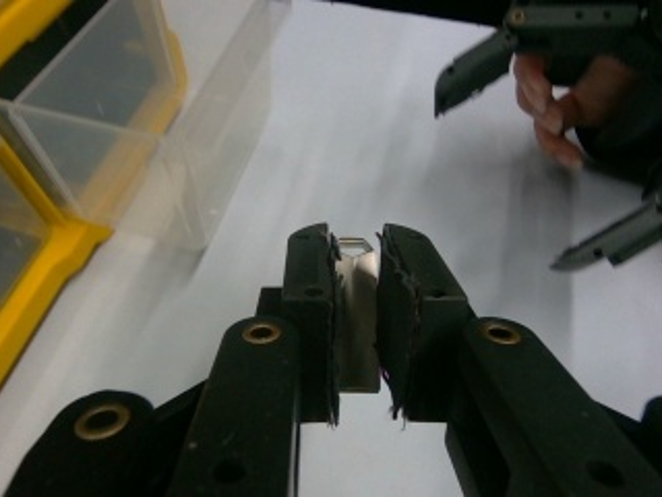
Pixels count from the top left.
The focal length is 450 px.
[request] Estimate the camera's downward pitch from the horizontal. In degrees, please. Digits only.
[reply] 58
